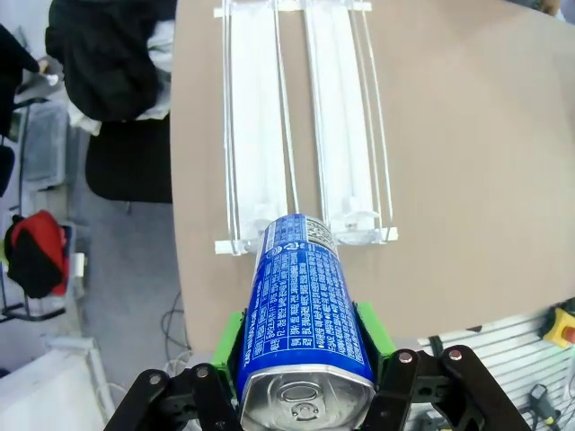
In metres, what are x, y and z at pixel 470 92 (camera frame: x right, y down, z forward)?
(0.290, -0.203, 0.435)

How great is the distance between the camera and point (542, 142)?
43.5 centimetres

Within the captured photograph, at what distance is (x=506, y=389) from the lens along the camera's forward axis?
579mm

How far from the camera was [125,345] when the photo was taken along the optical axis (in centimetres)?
135.0

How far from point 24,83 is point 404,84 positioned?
1858 mm

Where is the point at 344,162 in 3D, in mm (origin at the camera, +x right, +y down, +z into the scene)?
(77, -79, 431)

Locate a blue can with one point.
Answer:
(305, 314)

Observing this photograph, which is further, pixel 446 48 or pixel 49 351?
pixel 49 351

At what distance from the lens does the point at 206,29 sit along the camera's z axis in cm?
43.5

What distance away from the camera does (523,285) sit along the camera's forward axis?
1.432 ft

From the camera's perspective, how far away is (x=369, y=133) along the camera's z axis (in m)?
0.436

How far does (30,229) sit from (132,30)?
94.3cm

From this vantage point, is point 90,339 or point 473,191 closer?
point 473,191

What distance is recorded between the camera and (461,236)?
1.432ft

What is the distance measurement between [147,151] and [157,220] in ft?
1.619

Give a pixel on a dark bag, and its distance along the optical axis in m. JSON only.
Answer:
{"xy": [112, 63], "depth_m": 0.698}

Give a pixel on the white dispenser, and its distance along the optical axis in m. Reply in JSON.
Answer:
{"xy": [341, 126], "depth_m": 0.431}

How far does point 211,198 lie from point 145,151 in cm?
62.8

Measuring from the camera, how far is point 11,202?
121.0 centimetres

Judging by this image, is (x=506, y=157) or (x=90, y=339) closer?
(x=506, y=157)
